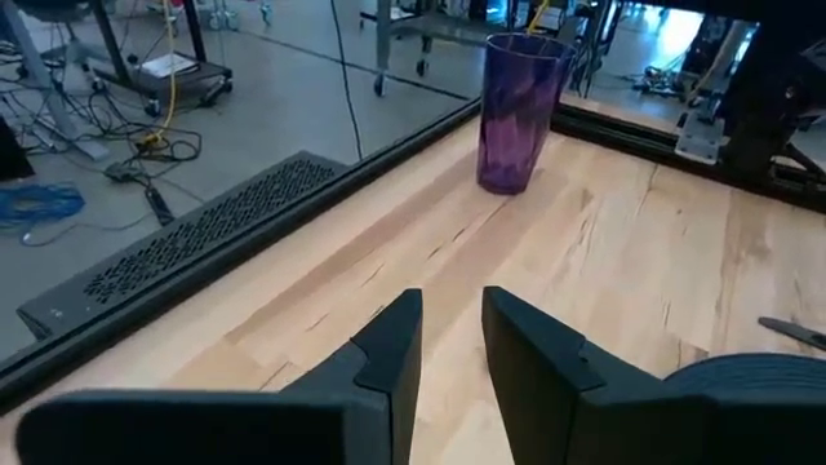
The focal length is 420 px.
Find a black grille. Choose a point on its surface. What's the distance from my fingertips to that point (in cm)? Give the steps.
Where the fingertips would meet: pixel (455, 310), depth ≈ 11.0 cm
Black grille: pixel (222, 221), depth ≈ 76.8 cm
Forward = object depth − fingertip depth = 76.8 − 11.0 = 65.8 cm
Right of the fingertips ≈ -36.8 cm
Down from the fingertips ≈ -4.7 cm
Straight-line distance = √(forward² + right² + down²) = √(65.8² + (-36.8)² + (-4.7)²) = 75.5 cm
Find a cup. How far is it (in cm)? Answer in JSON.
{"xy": [529, 60], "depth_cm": 38.4}
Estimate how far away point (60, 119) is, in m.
2.065
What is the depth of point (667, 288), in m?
0.380
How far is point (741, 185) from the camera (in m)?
0.535
